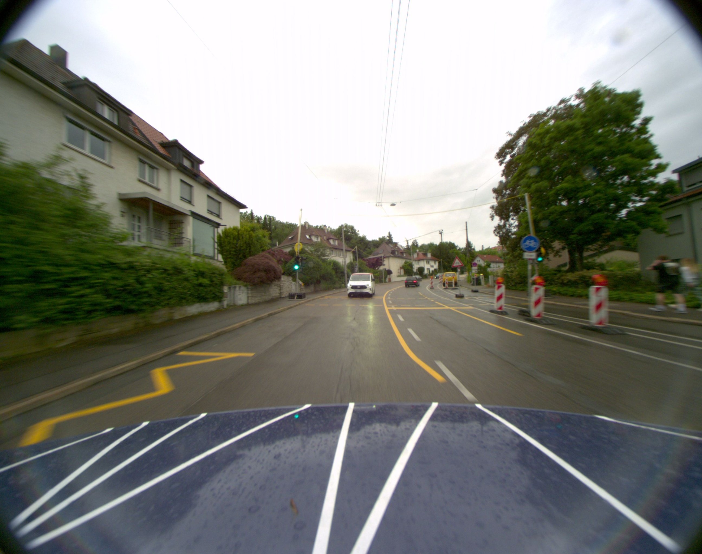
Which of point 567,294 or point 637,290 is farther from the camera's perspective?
point 567,294

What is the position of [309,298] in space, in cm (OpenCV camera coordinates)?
(-304, 136, 1752)

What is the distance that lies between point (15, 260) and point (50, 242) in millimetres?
1112

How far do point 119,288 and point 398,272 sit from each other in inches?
2631

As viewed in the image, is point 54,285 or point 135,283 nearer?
point 54,285

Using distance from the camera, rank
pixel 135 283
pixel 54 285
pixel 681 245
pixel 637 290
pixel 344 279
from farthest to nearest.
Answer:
pixel 344 279 → pixel 681 245 → pixel 637 290 → pixel 135 283 → pixel 54 285

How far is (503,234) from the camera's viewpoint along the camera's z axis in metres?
22.2

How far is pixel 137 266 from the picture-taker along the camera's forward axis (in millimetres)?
6903

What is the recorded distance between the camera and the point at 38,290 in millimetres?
4851

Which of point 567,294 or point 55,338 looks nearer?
point 55,338

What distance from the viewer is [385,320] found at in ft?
31.0

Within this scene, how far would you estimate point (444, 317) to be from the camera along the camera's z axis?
32.6ft

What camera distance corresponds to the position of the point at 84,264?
18.5 ft

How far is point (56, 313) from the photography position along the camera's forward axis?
16.9 ft

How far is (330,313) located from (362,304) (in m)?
3.91

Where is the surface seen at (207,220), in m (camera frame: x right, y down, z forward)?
(-9.31, -3.79, 15.90)

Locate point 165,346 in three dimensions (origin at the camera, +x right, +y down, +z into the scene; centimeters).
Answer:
(-437, 156, 576)

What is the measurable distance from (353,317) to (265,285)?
310 inches

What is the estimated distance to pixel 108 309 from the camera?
6146mm

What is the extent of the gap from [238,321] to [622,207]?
2092cm

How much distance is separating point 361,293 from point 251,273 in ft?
29.6

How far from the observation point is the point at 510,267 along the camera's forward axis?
776 inches

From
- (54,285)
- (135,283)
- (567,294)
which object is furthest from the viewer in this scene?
(567,294)
